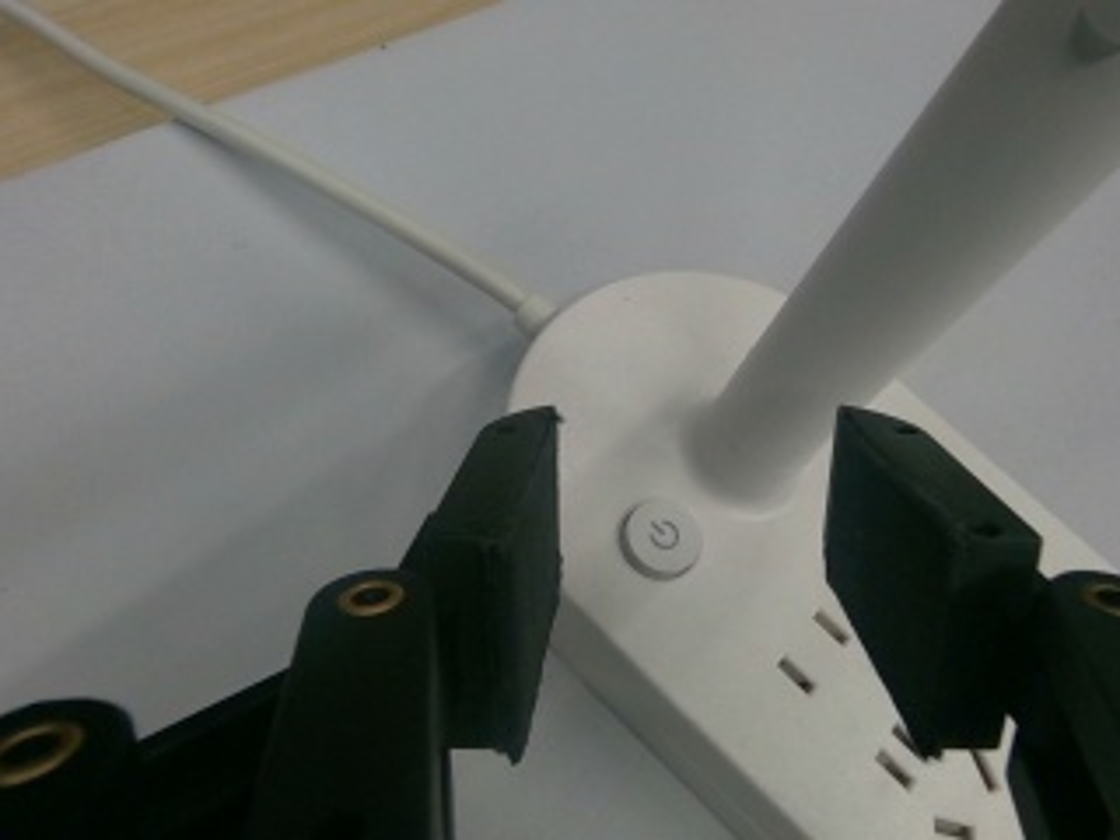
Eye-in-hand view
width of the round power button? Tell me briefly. About 15 mm across.
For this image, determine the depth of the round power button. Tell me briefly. Roughly 149 mm.
